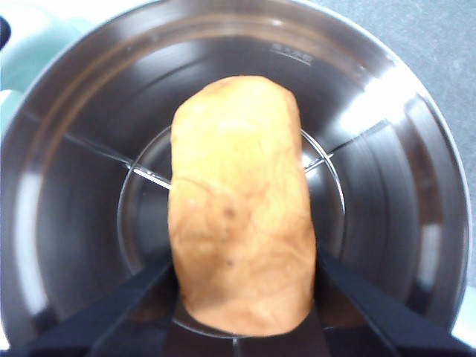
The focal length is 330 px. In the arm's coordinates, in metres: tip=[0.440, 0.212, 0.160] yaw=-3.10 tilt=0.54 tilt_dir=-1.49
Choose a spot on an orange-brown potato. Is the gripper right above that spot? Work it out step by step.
Orange-brown potato: at (239, 201)
Spot straight below the gripper: (246, 257)
Gap right in the picture ≈ -0.002 m
Gap up in the picture ≈ 0.018 m
Picture right, in the arm's axes = (cos(yaw), sin(yaw)) = (cos(-3.10), sin(-3.10)) = (-0.999, -0.042)
Picture up, in the arm's axes = (-sin(yaw), cos(yaw)) = (0.042, -0.999)
Move = gap right × picture right + gap up × picture up = -0.002 × (-0.999, -0.042) + 0.018 × (0.042, -0.999) = (0.003, -0.018) m
New position = tip + move = (0.440, 0.212) + (0.003, -0.018) = (0.443, 0.194) m
Length of the move = √(0.003² + (-0.018)²) = 0.018 m
Lined up (within 0.02 m)? 0.018 < 0.02, so yes
